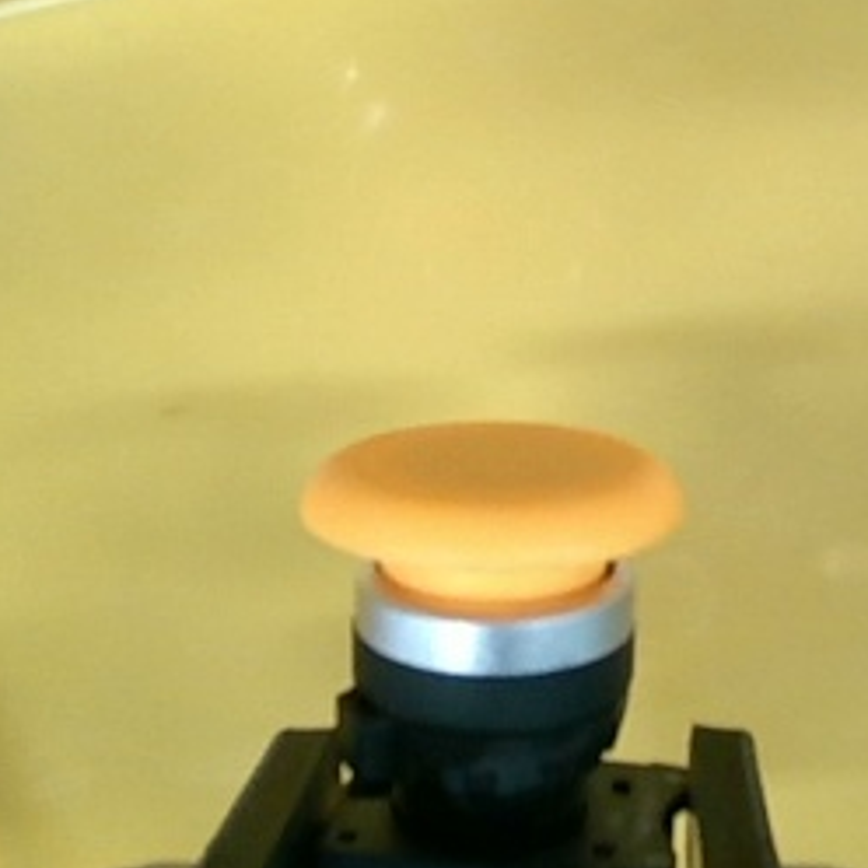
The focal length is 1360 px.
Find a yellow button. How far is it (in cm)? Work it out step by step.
Position in the image: (484, 519)
Opposite edges: (306, 519), (680, 519)
Apparent size = 680 - 306 = 374 px
True size ≈ 3.7 cm
Distance from the camera = focal length × true size / apparent size = 1360 × 3.7 / 374 = 13.5 cm
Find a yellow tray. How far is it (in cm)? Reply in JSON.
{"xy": [820, 43], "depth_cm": 19.0}
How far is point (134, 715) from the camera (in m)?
0.213
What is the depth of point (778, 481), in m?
0.209
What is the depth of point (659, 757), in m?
0.222
